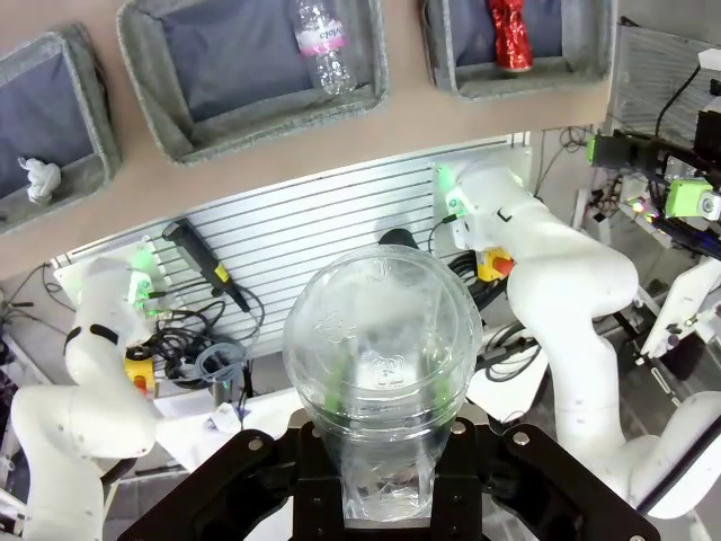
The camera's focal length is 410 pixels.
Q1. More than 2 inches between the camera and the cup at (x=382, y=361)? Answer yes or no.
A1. Yes

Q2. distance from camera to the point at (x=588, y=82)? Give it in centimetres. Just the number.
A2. 50.7

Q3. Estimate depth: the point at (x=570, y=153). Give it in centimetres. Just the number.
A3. 177.8

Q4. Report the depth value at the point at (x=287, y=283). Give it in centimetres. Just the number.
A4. 88.5

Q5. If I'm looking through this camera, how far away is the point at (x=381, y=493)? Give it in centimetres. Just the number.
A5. 10.5

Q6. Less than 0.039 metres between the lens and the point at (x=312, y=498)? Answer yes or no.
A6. No

